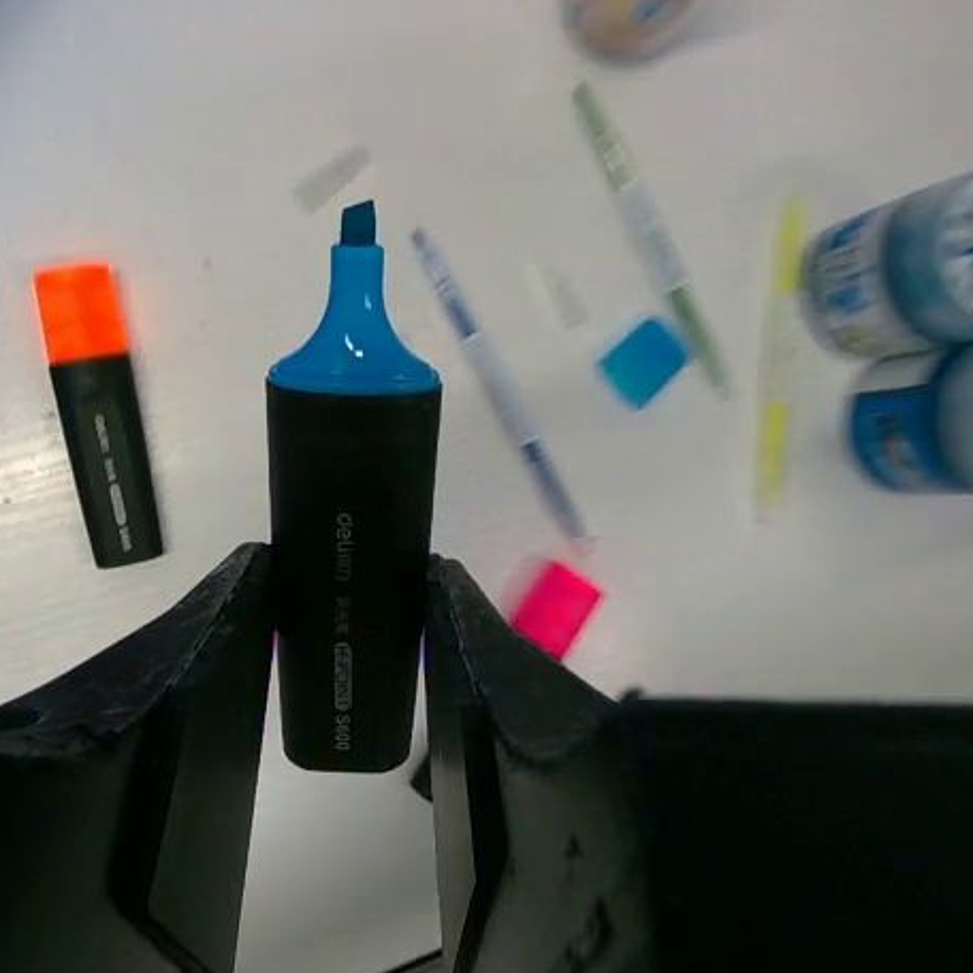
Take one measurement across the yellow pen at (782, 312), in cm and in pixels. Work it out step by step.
Physical span ≈ 14.4 cm
Edge pixels: (768, 522), (790, 198)
Span in the image = sqrt((790 - 768)^2 + (522 - 198)^2) = 325 px
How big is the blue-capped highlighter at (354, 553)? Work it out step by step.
Physical span ≈ 9.7 cm
Edge pixels: (354, 208), (354, 771)
Span in the image = 771 - 208 = 563 px
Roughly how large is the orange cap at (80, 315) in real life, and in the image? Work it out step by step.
Physical span ≈ 3.2 cm
Edge pixels: (72, 266), (88, 356)
Span in the image = sqrt((88 - 72)^2 + (356 - 266)^2) = 91 px
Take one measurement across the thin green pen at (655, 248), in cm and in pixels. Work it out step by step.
Physical span ≈ 14.3 cm
Edge pixels: (581, 84), (721, 393)
Span in the image = sqrt((721 - 581)^2 + (393 - 84)^2) = 339 px
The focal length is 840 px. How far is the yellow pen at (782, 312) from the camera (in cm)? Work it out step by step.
Depth = focal length * physical span / span in the image = 840 * 14.4 / 325 = 37.2 cm
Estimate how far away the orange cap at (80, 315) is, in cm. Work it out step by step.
Depth = focal length * physical span / span in the image = 840 * 3.2 / 91 = 29.5 cm
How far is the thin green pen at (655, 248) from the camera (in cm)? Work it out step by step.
Depth = focal length * physical span / span in the image = 840 * 14.3 / 339 = 35.4 cm
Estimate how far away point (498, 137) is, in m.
0.34
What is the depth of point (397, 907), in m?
0.32
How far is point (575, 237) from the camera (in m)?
0.34
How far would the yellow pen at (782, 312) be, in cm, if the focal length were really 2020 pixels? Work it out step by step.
Depth = focal length * physical span / span in the image = 2020 * 14.4 / 325 = 89.5 cm
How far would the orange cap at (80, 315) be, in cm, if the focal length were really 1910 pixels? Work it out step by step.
Depth = focal length * physical span / span in the image = 1910 * 3.2 / 91 = 67.2 cm
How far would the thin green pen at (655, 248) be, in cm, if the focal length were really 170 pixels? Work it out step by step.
Depth = focal length * physical span / span in the image = 170 * 14.3 / 339 = 7.2 cm
